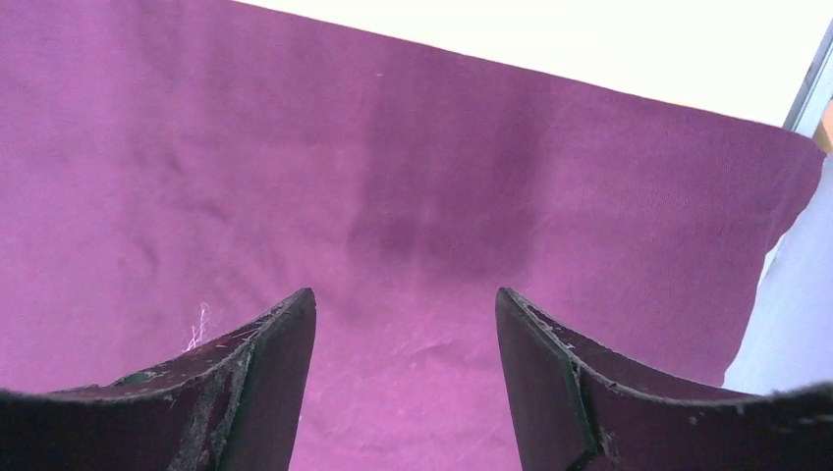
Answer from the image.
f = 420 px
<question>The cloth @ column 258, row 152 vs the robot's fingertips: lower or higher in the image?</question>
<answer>The cloth @ column 258, row 152 is higher in the image.</answer>
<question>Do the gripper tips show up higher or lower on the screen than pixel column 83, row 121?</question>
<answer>In the shot, the gripper tips appear lower than pixel column 83, row 121.</answer>
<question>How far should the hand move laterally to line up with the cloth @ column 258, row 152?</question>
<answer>Approximately 5.5 cm to the left.</answer>
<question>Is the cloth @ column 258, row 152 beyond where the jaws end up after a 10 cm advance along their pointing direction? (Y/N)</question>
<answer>N.</answer>
